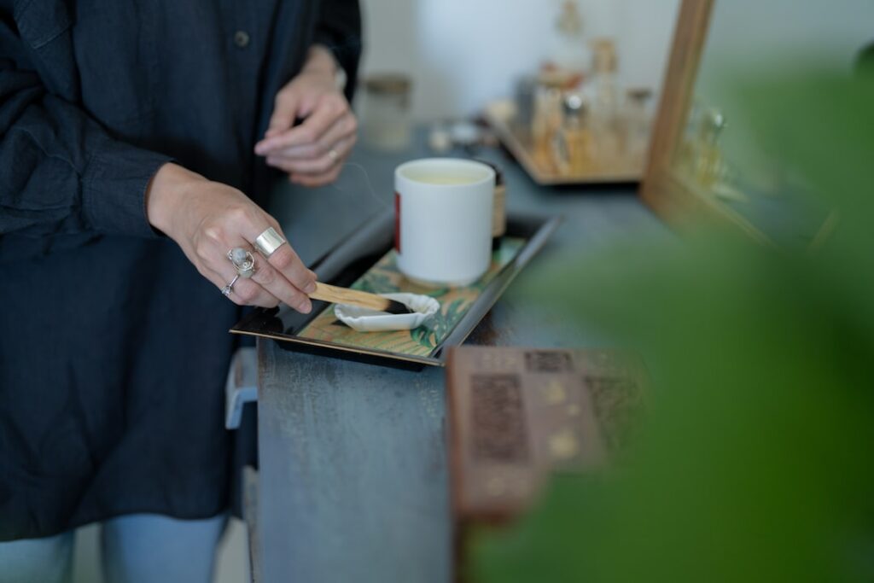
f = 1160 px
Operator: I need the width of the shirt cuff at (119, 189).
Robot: 1.9 in
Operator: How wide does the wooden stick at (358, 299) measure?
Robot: 0.4 in
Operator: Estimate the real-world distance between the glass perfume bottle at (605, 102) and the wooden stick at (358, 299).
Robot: 24.0 in
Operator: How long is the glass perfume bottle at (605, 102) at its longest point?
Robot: 6.0 in
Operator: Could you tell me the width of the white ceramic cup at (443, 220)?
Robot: 3.1 in
